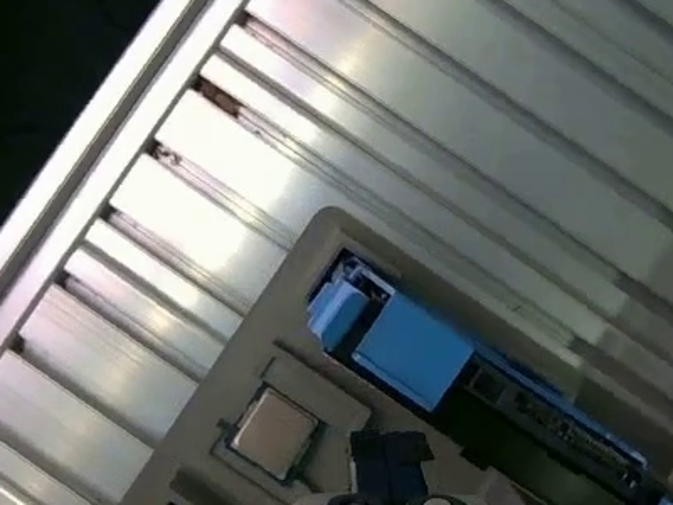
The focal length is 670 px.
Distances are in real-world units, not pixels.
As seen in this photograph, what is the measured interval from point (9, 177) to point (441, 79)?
3.353 feet

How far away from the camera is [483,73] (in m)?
0.336

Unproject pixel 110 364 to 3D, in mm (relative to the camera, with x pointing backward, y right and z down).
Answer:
(-339, -113, 56)

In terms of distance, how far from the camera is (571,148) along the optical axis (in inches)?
13.30

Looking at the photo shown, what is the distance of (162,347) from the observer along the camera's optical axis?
1.115ft

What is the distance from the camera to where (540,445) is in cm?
18.5

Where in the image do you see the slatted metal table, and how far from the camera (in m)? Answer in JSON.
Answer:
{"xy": [564, 47], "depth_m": 0.336}

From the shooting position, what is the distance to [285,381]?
0.323 m

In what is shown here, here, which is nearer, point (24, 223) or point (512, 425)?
point (512, 425)

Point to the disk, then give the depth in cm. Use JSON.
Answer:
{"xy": [413, 350], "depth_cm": 17.9}

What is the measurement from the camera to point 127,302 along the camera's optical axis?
1.112 feet

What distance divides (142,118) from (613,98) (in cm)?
24.1

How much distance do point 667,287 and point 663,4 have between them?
0.146 m

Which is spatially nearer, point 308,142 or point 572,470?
point 572,470

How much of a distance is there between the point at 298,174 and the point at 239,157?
0.031m

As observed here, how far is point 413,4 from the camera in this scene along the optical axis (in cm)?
33.5

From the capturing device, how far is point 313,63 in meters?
0.337

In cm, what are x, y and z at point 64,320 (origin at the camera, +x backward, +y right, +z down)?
(-33.8, -13.6, 3.4)
